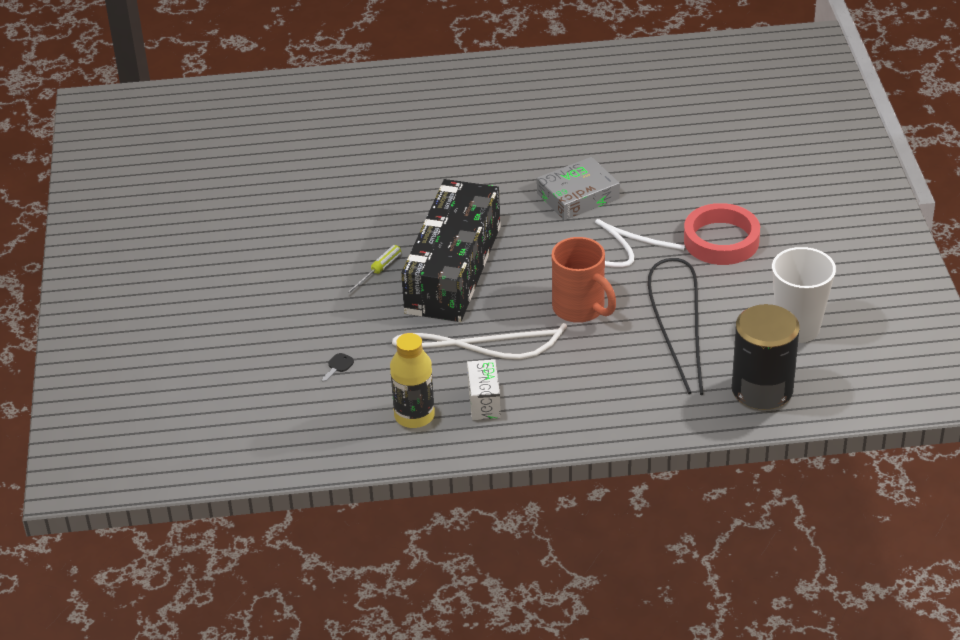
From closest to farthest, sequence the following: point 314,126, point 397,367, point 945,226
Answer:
point 397,367 < point 314,126 < point 945,226

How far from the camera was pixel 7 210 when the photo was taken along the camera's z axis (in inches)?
162.24

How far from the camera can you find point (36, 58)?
4530 mm

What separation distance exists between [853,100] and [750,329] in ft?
2.135

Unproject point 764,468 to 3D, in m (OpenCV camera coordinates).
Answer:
(0.491, 0.256, 3.512)

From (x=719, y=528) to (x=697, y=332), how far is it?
3.118ft

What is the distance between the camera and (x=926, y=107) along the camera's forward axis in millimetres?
4287

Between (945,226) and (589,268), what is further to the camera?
(945,226)

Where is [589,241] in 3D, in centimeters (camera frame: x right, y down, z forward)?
(13.7, -9.8, 254.7)

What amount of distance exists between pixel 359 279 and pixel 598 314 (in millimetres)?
317

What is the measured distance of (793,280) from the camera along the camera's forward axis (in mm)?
2523

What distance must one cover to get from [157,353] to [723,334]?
2.317 feet

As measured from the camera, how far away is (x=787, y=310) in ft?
7.865

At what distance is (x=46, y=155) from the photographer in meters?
4.257

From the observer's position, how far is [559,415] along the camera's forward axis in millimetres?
2434

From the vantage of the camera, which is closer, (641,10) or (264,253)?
(264,253)

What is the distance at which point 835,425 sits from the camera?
2407mm
